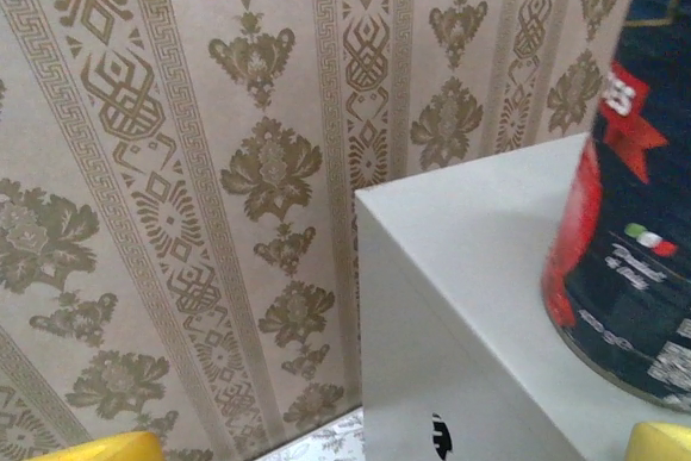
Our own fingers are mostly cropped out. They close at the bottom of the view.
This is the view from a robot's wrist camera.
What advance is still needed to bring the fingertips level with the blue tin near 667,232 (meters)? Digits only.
0.014
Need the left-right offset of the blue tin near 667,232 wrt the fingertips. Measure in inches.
2.0 to the right
